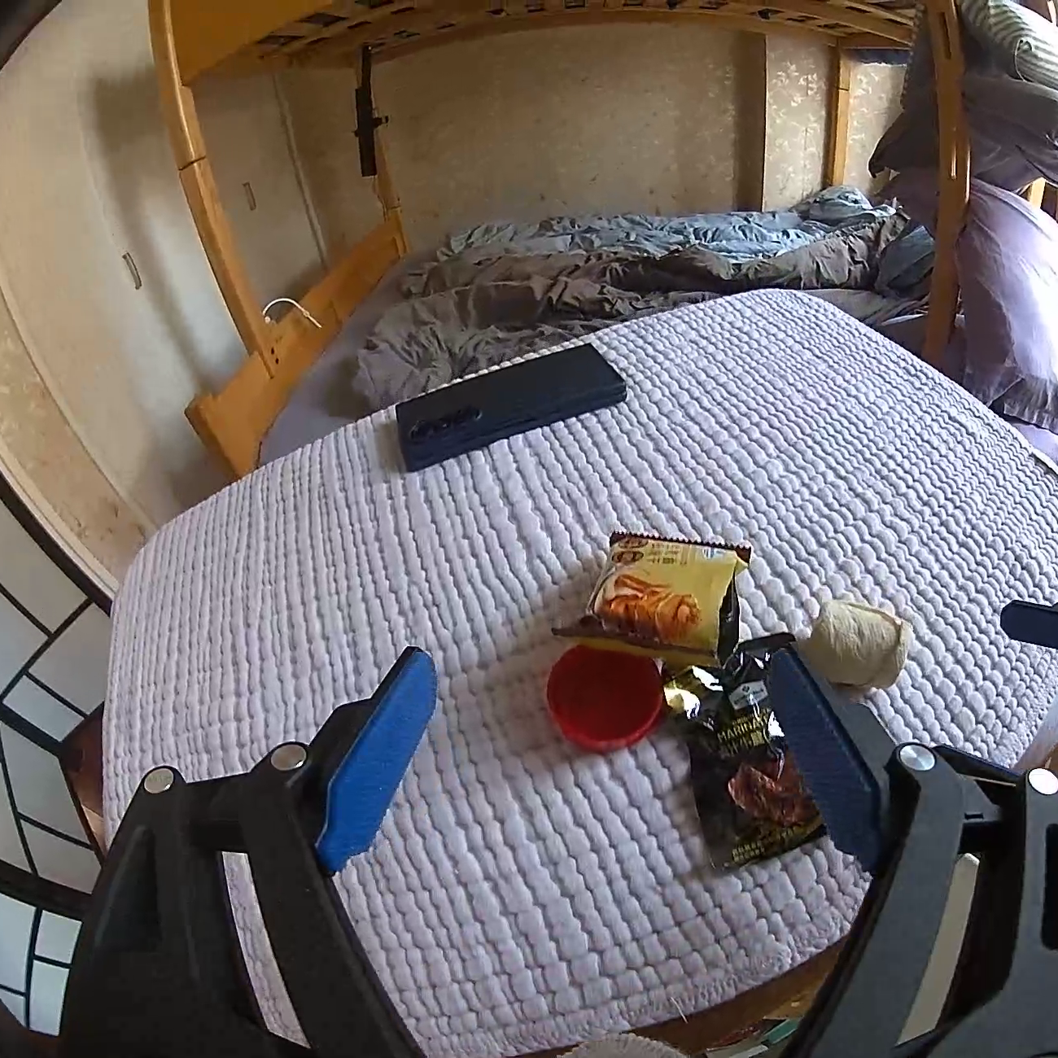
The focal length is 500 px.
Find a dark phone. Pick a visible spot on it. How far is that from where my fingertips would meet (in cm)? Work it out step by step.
Where the fingertips would meet: at (596, 662), depth ≈ 13.1 cm
Dark phone: at (510, 402), depth ≈ 32.3 cm
Ahead = object depth - fingertip depth = 32.3 - 13.1 = 19.2 cm
Right of the fingertips ≈ -5.8 cm
Down from the fingertips ≈ -12.1 cm
Straight-line distance = sqrt(ahead^2 + right^2 + down^2) = sqrt(19.2^2 + (-5.8)^2 + (-12.1)^2) = 23.4 cm
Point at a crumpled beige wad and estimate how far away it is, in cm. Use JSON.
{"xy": [854, 640], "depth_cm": 17.9}
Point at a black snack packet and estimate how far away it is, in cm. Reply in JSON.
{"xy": [754, 772], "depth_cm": 17.2}
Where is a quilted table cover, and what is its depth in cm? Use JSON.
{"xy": [456, 570], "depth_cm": 25.5}
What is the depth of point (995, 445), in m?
0.288
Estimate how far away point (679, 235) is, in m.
1.555
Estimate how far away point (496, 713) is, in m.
0.204
